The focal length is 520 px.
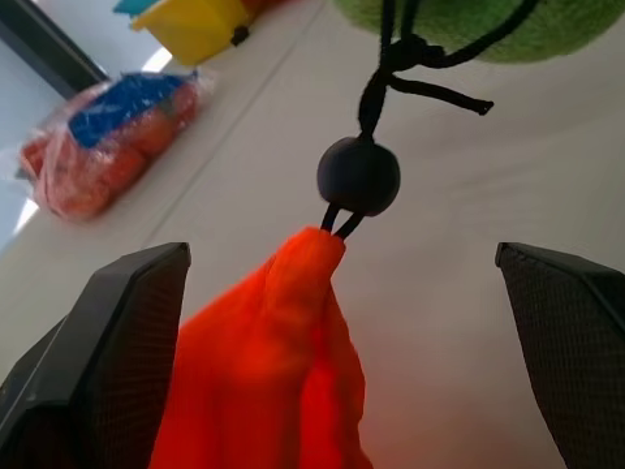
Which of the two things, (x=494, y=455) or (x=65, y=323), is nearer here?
(x=65, y=323)

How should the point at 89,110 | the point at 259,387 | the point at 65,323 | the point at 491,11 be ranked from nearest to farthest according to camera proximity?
the point at 65,323
the point at 259,387
the point at 491,11
the point at 89,110

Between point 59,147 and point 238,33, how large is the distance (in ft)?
0.704

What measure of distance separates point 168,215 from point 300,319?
0.244 m

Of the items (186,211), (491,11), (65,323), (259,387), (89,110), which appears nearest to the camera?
(65,323)

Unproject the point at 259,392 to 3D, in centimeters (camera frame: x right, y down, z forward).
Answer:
(-0.9, 2.7, 8.7)

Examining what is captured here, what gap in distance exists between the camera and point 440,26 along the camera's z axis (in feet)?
0.408

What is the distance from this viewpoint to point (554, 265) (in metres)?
0.084

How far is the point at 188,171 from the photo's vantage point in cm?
35.1

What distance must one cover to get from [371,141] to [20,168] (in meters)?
0.498

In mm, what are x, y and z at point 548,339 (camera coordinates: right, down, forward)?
(38, 17, 84)

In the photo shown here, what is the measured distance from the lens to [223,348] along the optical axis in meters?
0.098

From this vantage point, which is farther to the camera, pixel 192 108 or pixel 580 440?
pixel 192 108

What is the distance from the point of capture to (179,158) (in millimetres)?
386

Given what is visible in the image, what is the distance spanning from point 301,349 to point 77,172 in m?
0.366

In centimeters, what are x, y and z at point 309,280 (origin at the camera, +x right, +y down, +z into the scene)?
(-0.1, 0.9, 9.9)

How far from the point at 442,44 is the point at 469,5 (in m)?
0.010

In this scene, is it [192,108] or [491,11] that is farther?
[192,108]

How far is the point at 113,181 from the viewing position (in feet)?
1.327

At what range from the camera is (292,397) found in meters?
0.085

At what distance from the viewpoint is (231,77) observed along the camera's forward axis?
1.469 feet

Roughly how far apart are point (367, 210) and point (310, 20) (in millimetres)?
348

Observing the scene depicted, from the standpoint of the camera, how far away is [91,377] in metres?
0.060
